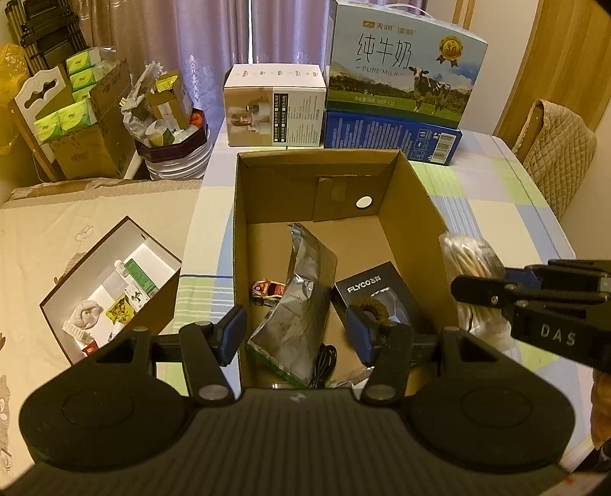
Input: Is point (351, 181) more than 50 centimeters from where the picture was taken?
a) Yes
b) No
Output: b
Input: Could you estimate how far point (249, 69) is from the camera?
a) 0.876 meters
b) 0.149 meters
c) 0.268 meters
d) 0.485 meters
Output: d
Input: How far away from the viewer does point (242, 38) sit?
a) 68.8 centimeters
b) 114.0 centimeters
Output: b
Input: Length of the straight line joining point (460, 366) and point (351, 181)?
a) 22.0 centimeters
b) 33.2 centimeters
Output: b
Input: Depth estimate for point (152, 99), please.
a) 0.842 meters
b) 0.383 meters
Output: a
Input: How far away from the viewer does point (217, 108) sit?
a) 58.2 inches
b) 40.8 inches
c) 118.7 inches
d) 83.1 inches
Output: a
